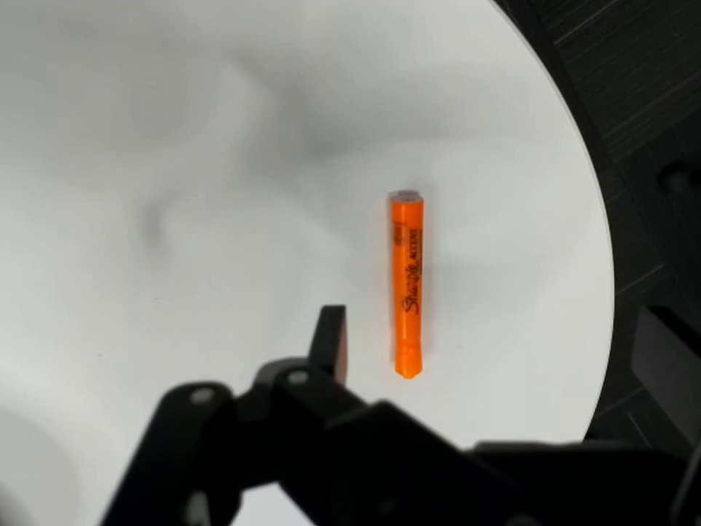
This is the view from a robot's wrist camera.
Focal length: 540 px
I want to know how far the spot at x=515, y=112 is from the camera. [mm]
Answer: about 285 mm
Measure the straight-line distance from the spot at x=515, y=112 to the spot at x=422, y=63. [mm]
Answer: about 57 mm
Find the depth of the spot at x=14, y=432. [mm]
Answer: about 359 mm
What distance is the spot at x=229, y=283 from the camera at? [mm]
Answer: about 328 mm
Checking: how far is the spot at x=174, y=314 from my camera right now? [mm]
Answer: about 334 mm
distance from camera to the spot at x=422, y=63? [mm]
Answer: about 277 mm
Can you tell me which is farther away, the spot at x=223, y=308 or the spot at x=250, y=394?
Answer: the spot at x=223, y=308
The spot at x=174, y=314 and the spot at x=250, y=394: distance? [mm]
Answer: about 230 mm
